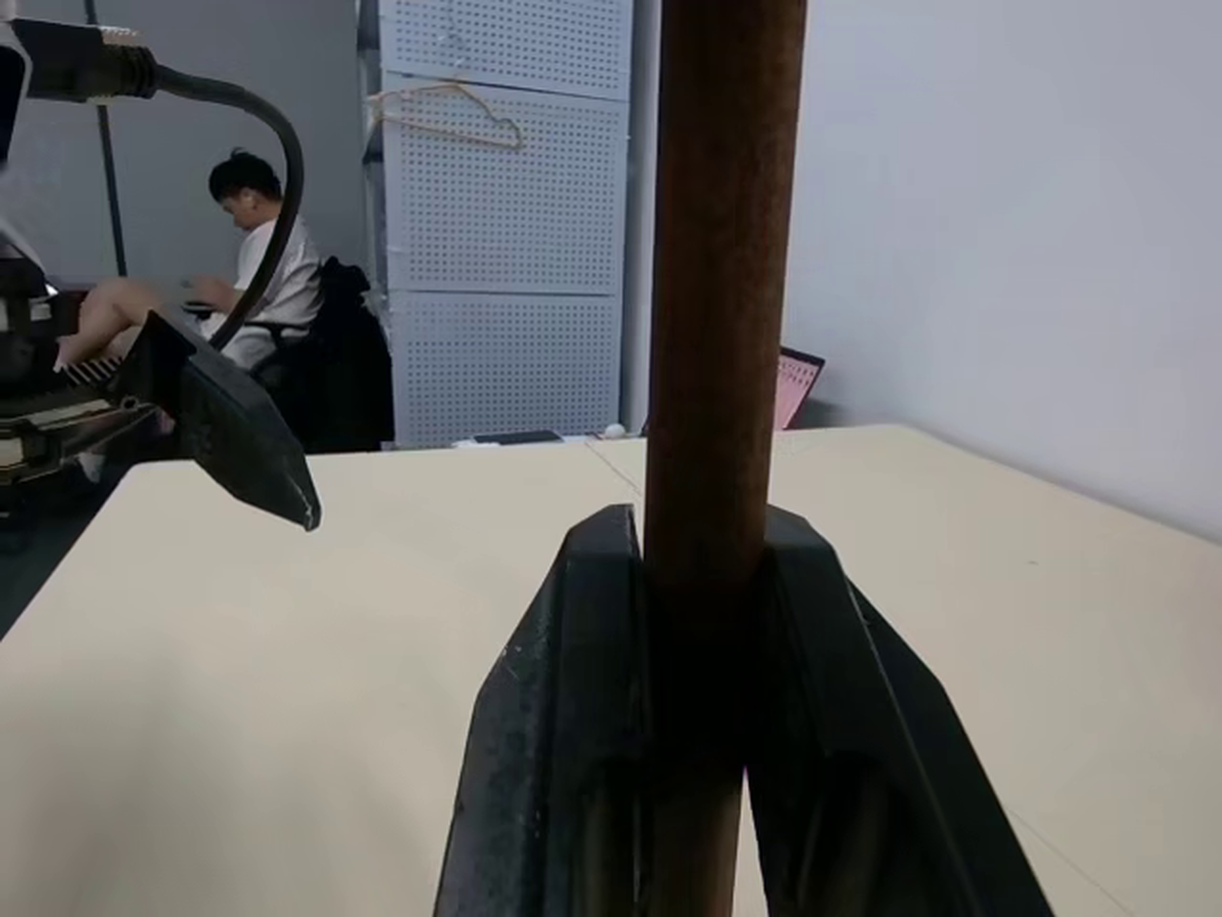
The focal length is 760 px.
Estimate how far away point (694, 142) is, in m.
0.065
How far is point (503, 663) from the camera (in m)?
0.068
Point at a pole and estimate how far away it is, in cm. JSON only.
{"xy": [732, 52], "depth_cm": 6.3}
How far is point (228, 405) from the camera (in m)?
0.175
